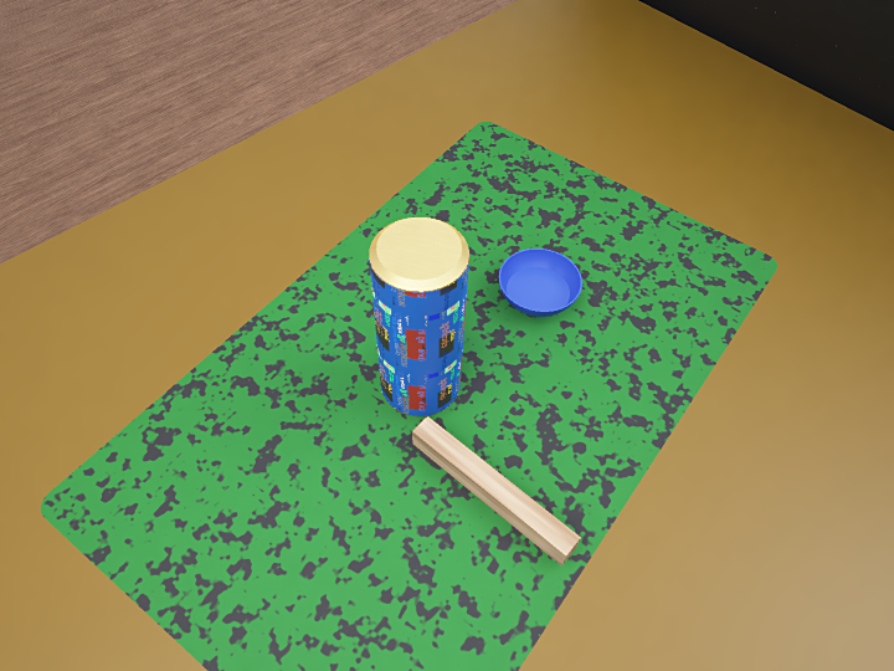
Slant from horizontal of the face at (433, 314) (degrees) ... 90°
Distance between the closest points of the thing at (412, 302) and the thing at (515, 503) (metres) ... 0.007 m
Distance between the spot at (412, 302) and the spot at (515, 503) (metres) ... 0.137 m
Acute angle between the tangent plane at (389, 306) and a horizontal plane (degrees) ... 90°
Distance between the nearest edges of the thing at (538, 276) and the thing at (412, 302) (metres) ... 0.061 m
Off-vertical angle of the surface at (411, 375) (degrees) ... 0°
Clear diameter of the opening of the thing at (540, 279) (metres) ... 0.058 m
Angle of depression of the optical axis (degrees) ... 54°
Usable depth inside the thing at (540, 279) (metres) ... 0.013 m
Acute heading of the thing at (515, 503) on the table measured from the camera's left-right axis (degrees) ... 41°
